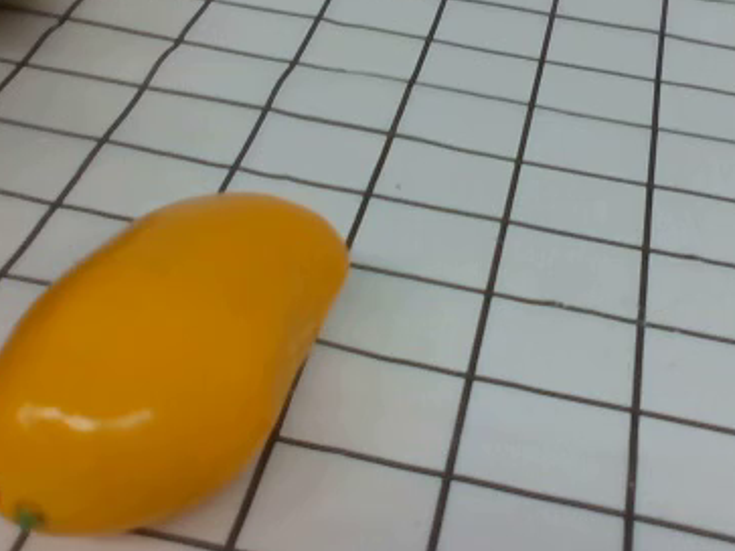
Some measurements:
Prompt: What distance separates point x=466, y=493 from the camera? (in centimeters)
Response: 30.1

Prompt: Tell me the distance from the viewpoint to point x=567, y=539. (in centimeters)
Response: 29.5

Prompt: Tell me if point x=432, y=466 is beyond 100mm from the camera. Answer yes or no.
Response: yes

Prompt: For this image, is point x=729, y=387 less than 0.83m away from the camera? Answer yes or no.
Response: yes

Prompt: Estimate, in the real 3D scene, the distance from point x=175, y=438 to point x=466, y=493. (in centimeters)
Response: 8.1

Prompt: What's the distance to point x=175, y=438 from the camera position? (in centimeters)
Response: 25.7

